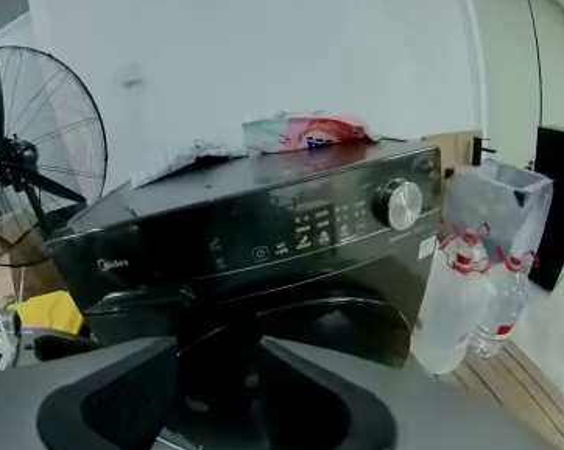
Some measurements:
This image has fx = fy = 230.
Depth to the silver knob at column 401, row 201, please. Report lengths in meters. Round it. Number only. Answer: 0.30
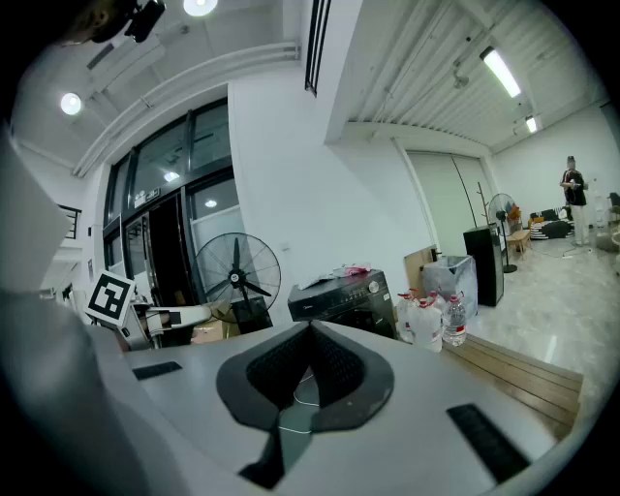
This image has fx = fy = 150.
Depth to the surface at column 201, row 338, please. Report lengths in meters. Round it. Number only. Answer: 1.14
